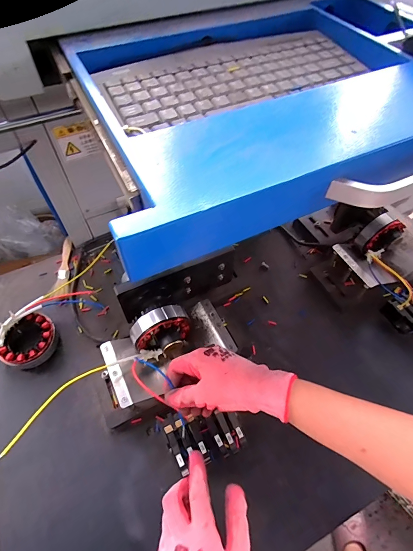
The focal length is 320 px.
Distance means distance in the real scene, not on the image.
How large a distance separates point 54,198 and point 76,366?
0.951 feet

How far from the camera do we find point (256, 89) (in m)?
0.336

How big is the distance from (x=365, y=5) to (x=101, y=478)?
754 millimetres

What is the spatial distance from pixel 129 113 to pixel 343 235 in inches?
19.25

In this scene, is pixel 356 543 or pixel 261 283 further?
pixel 356 543

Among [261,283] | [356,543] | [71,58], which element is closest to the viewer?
[71,58]

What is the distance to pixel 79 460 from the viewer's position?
44.7 cm

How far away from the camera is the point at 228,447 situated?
444 millimetres

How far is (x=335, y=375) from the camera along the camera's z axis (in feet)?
1.665

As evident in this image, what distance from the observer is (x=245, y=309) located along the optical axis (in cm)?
57.6

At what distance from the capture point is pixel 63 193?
0.550m

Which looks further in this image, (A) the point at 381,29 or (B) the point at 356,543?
(B) the point at 356,543

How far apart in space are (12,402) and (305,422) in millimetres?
450

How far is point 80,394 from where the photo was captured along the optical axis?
491mm

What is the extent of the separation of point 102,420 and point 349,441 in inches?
13.28

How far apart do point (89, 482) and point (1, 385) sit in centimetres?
21.2

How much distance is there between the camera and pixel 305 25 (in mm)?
417

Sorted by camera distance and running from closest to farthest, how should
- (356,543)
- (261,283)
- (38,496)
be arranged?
(38,496) → (261,283) → (356,543)

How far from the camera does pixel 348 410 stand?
0.973 ft

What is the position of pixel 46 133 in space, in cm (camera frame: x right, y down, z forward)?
(-23.5, -20.9, 46.9)

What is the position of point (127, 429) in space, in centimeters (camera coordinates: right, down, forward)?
(-11.7, 22.5, 46.8)

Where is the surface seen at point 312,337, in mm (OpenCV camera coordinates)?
(181, 105, 544)

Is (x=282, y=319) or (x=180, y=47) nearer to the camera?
(x=180, y=47)
